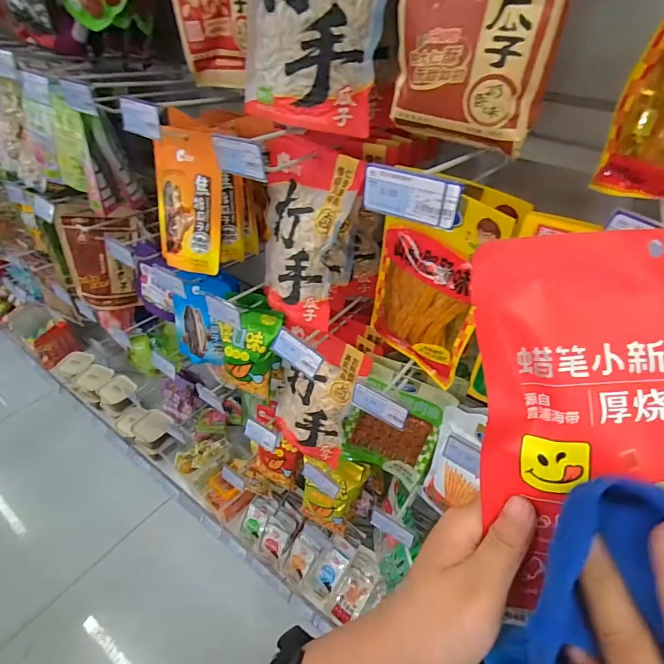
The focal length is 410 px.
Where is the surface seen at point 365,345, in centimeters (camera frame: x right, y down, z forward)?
(5.6, 2.4, 69.4)

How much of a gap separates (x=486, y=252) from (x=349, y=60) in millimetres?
382

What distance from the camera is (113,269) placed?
1.08m

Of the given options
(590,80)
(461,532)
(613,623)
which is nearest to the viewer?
(613,623)

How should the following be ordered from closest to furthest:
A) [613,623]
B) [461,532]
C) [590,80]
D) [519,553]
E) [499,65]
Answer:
1. [613,623]
2. [519,553]
3. [461,532]
4. [499,65]
5. [590,80]

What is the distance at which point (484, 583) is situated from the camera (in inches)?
7.60

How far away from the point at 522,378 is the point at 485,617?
112 millimetres

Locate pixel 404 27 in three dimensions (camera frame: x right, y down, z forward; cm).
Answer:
(7.2, -30.4, 41.5)

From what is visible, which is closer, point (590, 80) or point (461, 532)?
point (461, 532)

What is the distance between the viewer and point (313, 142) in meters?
0.59

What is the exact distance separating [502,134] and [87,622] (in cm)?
172.0

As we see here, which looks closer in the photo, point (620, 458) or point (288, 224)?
point (620, 458)

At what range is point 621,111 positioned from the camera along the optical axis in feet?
1.34

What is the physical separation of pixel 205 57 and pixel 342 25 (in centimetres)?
25.7

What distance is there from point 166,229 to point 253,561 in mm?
1060

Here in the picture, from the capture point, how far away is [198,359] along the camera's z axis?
0.91 meters

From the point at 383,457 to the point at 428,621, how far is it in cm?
61.4

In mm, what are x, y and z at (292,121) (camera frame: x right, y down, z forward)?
(-47, -251, 496)

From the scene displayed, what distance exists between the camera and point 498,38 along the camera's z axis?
1.217 feet

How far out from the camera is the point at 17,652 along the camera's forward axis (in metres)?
1.20

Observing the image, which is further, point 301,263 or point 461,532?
point 301,263

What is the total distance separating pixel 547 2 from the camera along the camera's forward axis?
0.34 meters

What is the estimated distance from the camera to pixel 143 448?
150.1 cm
